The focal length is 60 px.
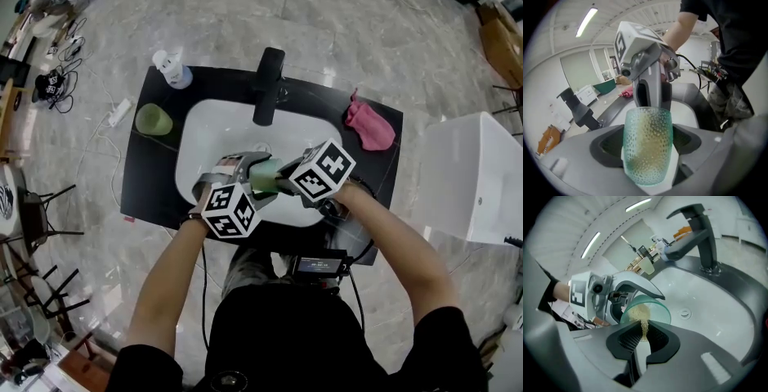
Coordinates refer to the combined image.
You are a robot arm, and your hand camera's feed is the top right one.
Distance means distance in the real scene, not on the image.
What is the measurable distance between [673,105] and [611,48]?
5.087 m

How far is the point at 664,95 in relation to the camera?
9.8 cm

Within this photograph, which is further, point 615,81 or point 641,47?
point 615,81

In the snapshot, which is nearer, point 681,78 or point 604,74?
point 681,78

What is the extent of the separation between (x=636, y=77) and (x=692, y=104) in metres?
0.230

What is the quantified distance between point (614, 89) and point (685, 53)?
5.163 metres

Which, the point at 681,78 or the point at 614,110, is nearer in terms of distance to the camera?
the point at 614,110

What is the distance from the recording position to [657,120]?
8.0 centimetres

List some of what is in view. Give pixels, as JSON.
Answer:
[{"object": "cup", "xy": [647, 149]}]

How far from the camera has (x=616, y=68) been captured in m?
3.855

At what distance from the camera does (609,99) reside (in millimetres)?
2023

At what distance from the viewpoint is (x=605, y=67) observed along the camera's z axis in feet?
9.461

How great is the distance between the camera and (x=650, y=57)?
90 millimetres

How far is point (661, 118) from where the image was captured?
86mm

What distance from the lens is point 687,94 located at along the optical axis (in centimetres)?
24.8

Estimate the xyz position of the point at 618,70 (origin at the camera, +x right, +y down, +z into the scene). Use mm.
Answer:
(-2211, -2096, 4041)

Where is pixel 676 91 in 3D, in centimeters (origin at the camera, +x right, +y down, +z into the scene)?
(15.7, -3.0, 28.9)

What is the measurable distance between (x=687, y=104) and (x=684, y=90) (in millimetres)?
114
